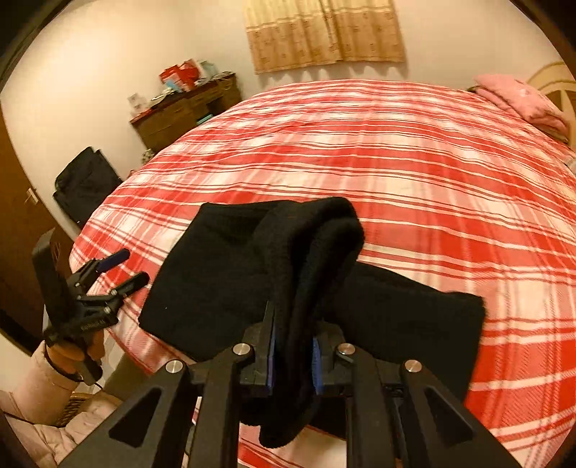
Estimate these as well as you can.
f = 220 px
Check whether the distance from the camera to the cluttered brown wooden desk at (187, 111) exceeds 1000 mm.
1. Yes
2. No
1.

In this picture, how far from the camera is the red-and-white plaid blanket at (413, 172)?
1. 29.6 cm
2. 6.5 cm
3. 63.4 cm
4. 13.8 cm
1.

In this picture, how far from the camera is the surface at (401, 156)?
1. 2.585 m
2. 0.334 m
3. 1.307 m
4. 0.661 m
2.

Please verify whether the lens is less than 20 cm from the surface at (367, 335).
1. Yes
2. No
1.

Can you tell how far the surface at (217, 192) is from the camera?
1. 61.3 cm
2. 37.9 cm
2.

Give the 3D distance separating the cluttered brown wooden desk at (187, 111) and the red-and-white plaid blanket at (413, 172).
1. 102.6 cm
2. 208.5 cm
2.

